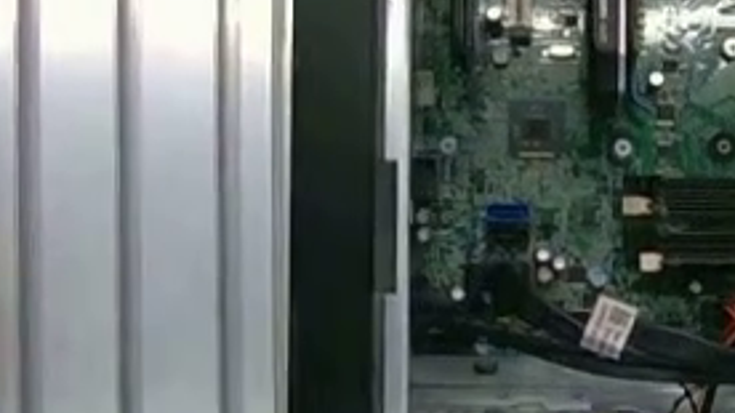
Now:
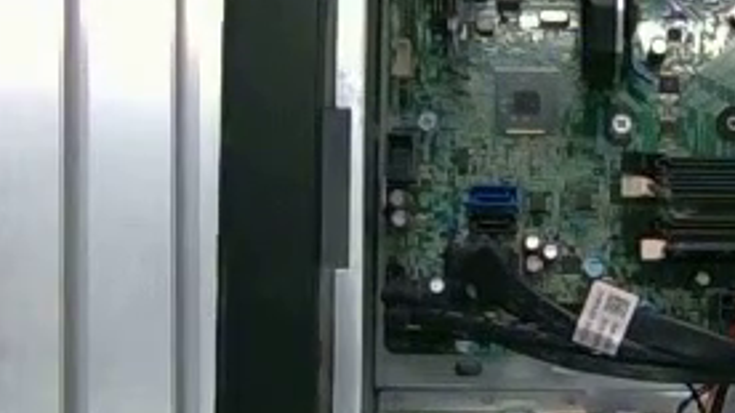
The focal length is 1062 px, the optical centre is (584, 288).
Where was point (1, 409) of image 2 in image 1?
[64, 404]
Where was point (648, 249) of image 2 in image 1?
[646, 261]
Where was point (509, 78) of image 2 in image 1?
[522, 106]
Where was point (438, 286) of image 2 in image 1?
[458, 294]
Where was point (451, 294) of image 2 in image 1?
[471, 302]
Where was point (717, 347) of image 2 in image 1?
[708, 353]
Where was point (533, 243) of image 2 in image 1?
[544, 256]
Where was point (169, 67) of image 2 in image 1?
[212, 95]
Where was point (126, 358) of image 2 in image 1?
[176, 358]
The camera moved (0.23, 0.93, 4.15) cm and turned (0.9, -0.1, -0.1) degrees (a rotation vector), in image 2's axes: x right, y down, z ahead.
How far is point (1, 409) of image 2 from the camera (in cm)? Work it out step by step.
In image 1: (64, 404)
Lens distortion: small
With the camera's turn undone = (64, 404) rotated by (-0.9, 0.1, 0.1) degrees = (65, 420)
Parallax in x = 65 - 1 = 64 px
Pixels from centre = 65 - 584 = -519 px
Depth = (focal length × move right - pixels from centre × move ahead) / parallax = (1062 × 0.23 - (-519) × 4.15) / 64 = (244.26 - (-2153.85)) / 64 = 2398.11 / 64 = 37.5 cm
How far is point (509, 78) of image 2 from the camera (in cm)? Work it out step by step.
In image 1: (522, 106)
Lens distortion: small
With the camera's turn undone = (522, 106) rotated by (-0.9, 0.1, 0.1) degrees = (524, 123)
Parallax in y = 123 - 78 = 45 px
Pixels from centre = 123 - 288 = -165 px
Depth = (focal length × move down - pixels from centre × move ahead) / parallax = (1062 × 0.93 - (-165) × 4.15) / 45 = (987.66 - (-684.75)) / 45 = 1672.41 / 45 = 37.2 cm
